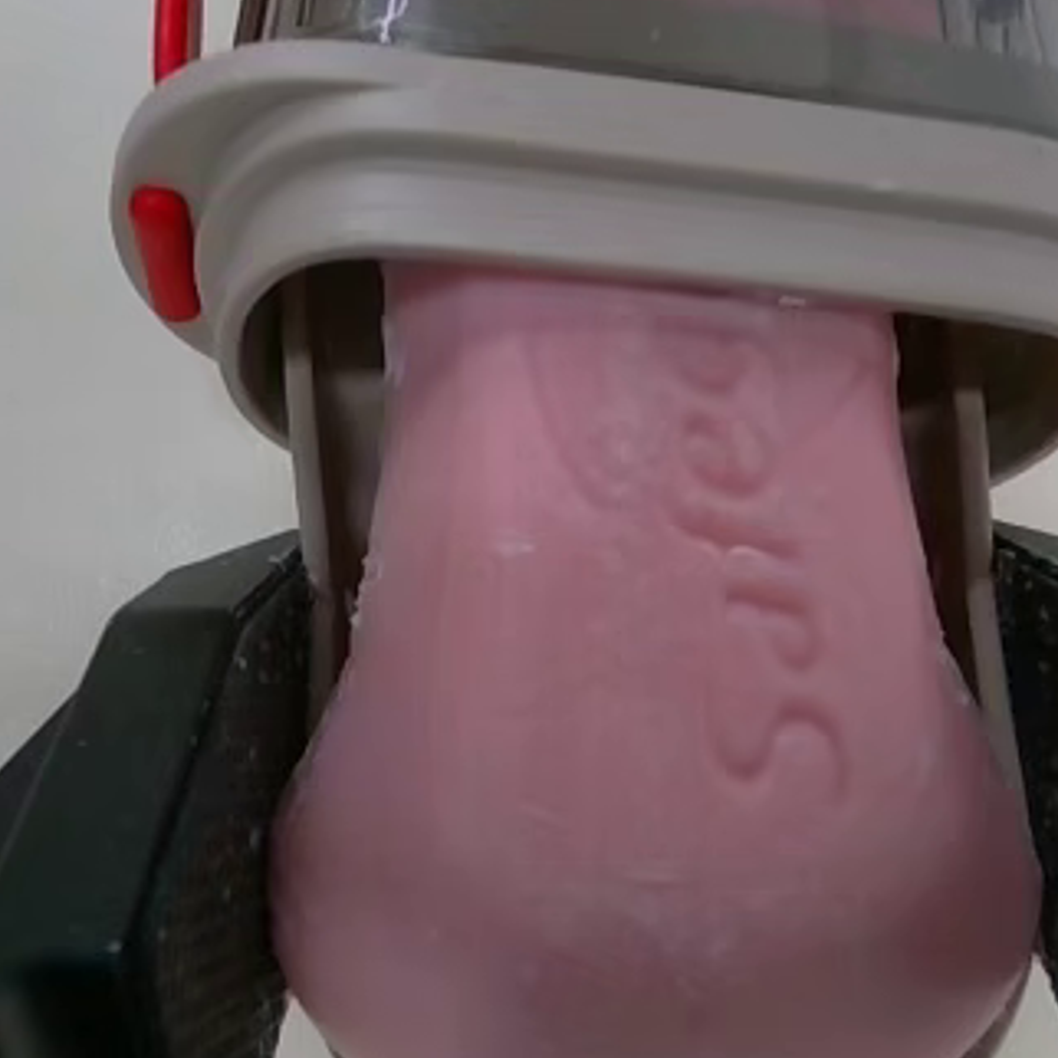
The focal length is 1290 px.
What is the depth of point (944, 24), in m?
0.087
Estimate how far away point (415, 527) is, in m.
0.078
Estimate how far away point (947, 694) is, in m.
0.077
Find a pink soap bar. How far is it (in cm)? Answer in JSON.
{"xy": [652, 836], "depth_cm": 7.0}
